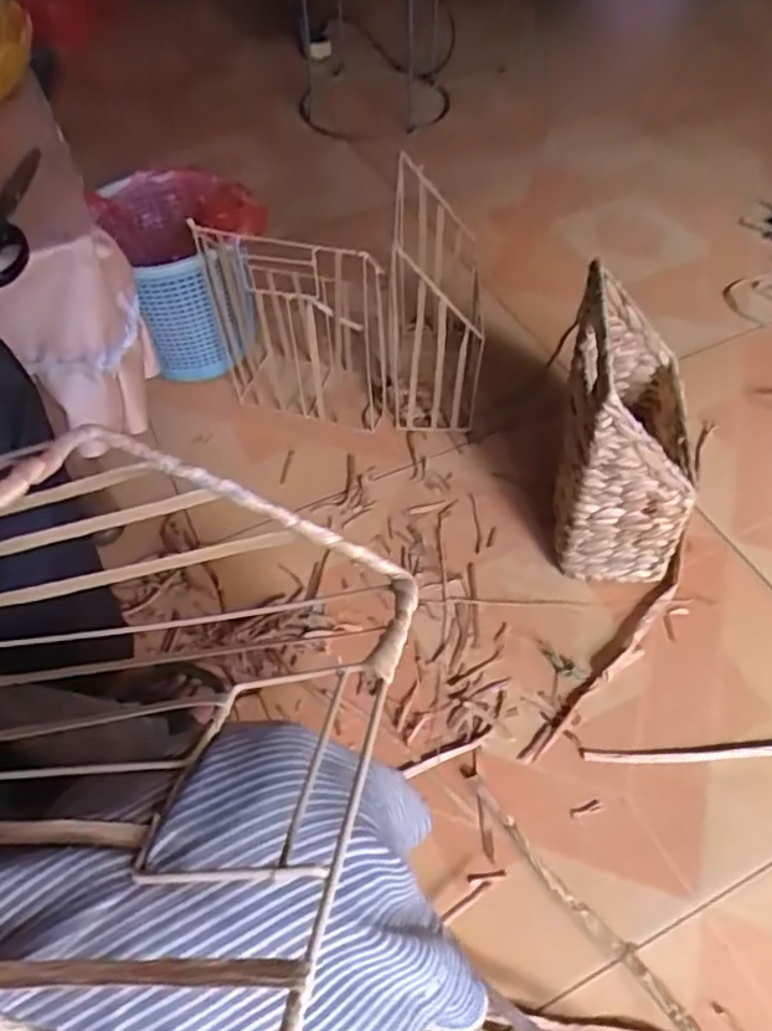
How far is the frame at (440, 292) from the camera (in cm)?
95.9
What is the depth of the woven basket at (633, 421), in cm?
78.9
